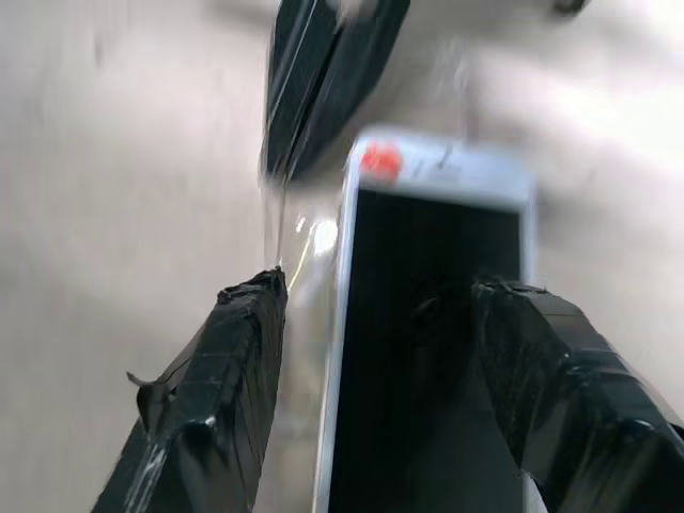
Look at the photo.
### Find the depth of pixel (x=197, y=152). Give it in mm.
127 millimetres

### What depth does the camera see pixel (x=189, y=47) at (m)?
0.137 metres

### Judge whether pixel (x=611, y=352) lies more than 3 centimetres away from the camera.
yes

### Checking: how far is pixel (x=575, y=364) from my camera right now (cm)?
6.0 centimetres

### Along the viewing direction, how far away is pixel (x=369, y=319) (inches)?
4.1 inches

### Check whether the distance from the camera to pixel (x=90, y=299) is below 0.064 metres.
no

